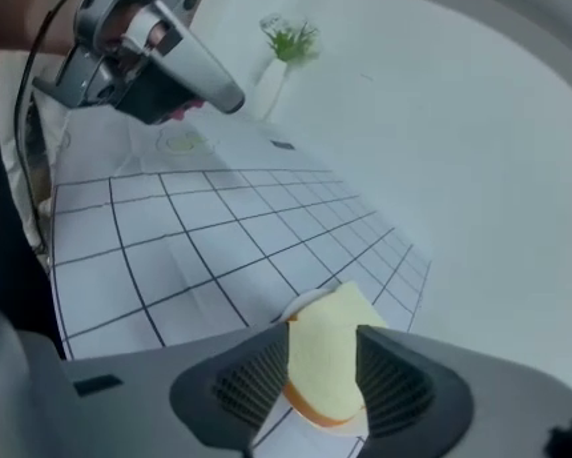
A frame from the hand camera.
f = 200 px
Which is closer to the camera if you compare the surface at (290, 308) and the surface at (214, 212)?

the surface at (290, 308)

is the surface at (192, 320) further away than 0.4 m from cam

no

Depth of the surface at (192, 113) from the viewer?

approximately 0.46 m

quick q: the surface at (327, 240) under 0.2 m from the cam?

no

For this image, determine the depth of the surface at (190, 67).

approximately 0.11 m

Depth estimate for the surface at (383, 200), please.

approximately 0.49 m

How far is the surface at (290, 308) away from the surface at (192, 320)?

approximately 0.10 m

